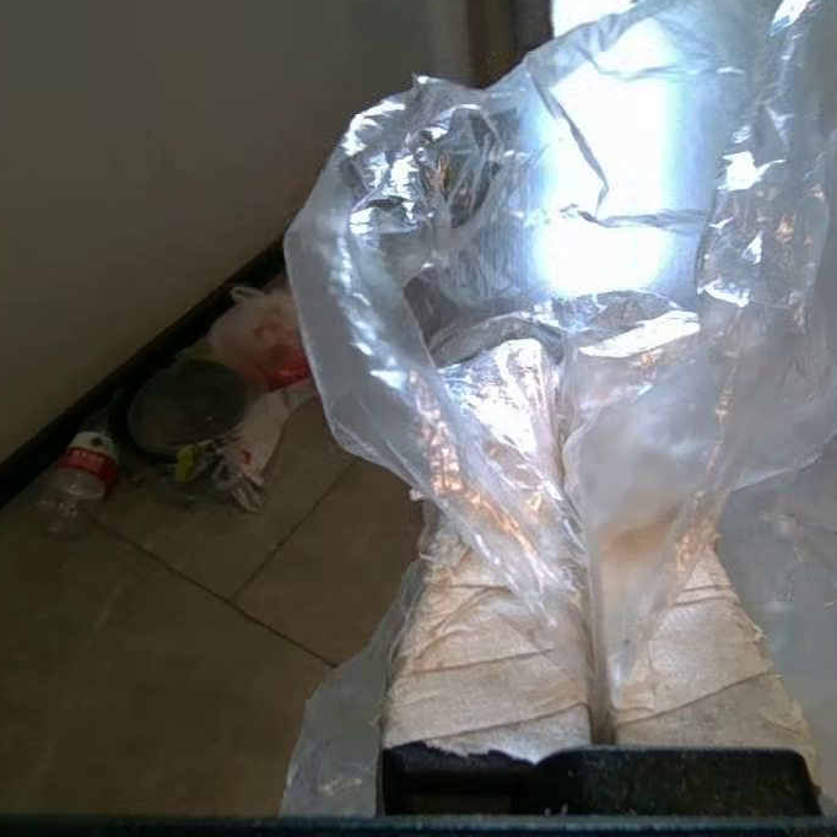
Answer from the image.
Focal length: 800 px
From the middle of the image, which direction, left or right, should a sideways sweep go so that it reaches the border having never met the bottle at (79, 484)?
right
Suppose the bottle at (79, 484) gets flicked horizontally so it crosses the whole picture before leaving. Does it go left or right?
right
